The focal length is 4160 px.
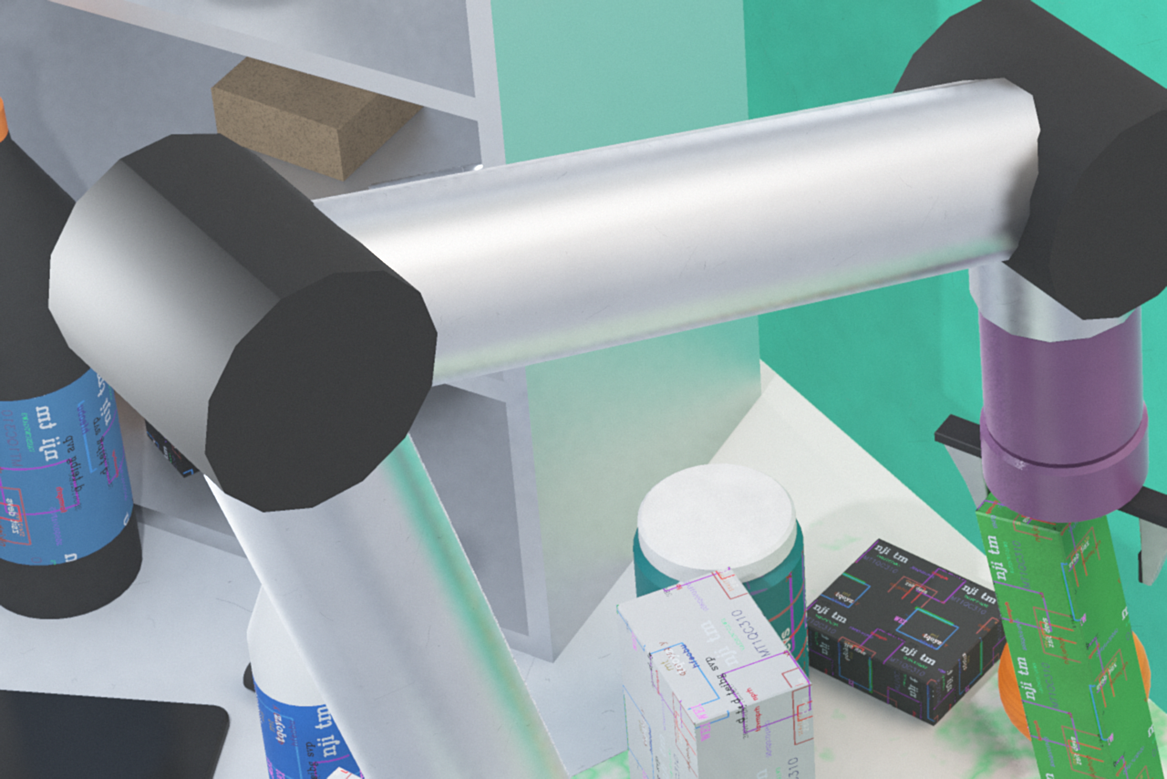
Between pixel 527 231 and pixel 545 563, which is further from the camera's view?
pixel 545 563

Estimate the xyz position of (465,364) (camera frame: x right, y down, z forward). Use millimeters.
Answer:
(-43, -9, 1530)

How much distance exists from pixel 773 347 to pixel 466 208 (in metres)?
1.338

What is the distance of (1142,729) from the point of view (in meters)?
1.957

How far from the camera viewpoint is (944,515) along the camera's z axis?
8.974ft

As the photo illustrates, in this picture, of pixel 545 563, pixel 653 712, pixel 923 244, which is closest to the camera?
pixel 923 244

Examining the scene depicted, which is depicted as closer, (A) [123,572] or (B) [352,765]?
(B) [352,765]

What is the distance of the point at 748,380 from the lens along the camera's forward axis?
7.661 ft

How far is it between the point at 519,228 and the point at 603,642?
70.7 cm

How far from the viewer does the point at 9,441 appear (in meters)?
2.170

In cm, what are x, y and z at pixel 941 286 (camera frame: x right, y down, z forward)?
(22.5, -6.4, 261.2)

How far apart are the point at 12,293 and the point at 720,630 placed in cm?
40.9

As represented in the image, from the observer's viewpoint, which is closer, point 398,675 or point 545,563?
point 398,675

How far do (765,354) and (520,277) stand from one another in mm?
1349

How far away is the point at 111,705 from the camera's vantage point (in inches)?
86.02

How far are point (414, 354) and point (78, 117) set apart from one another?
0.838 metres

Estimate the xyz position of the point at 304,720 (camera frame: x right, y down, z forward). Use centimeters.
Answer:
(-13.6, 16.1, 202.8)

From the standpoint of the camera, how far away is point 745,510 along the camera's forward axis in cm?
206.6

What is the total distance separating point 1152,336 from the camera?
2418 mm

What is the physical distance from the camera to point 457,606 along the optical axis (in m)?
1.598

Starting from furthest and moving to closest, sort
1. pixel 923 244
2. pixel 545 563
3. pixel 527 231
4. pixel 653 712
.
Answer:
pixel 545 563, pixel 653 712, pixel 923 244, pixel 527 231

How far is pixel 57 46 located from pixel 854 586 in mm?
548

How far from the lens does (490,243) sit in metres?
1.521
